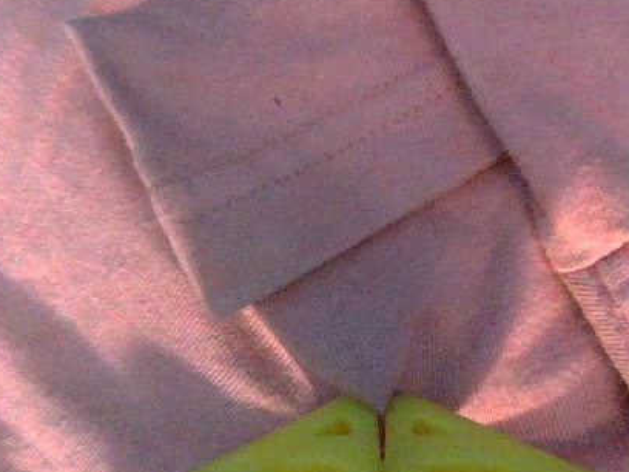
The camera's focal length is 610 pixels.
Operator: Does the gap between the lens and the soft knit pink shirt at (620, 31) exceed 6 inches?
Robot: nope
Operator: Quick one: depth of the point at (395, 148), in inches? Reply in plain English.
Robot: Somewhere near 3.9 inches.
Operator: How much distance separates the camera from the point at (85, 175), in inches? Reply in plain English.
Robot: Estimated at 4.3 inches.
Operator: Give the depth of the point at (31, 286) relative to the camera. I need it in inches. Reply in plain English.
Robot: About 4.5 inches from the camera.
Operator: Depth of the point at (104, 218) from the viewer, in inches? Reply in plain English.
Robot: It's 4.2 inches away.
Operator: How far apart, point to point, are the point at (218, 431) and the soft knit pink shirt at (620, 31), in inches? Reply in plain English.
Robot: Straight line: 3.8 inches.
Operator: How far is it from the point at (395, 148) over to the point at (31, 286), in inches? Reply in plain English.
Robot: They're about 2.8 inches apart.
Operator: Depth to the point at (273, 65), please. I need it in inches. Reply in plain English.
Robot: 4.0 inches from the camera.
